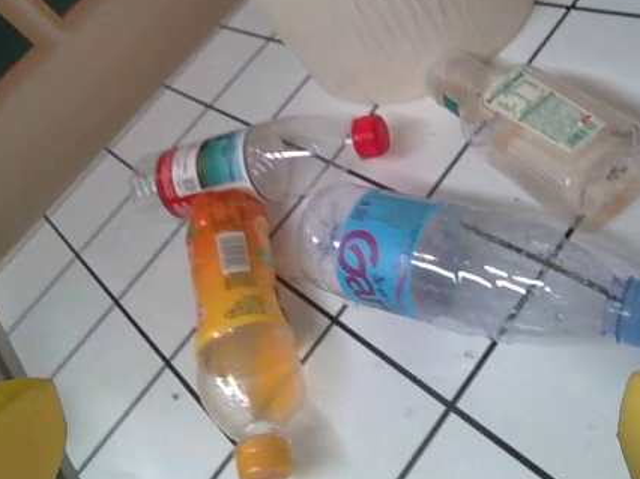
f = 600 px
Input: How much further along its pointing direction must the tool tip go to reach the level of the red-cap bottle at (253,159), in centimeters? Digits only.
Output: 33.9
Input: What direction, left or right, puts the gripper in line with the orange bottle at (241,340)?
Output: left
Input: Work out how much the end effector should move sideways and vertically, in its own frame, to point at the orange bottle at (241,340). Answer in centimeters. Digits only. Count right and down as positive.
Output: [-5.3, 16.3]
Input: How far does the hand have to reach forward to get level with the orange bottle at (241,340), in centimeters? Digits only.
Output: 20.4
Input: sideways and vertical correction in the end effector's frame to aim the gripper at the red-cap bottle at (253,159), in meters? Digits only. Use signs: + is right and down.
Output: [-0.059, 0.107]
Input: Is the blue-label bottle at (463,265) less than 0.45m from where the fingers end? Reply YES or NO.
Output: YES
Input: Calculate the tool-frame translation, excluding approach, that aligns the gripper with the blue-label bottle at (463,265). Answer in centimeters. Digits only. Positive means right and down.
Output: [6.8, 10.0]
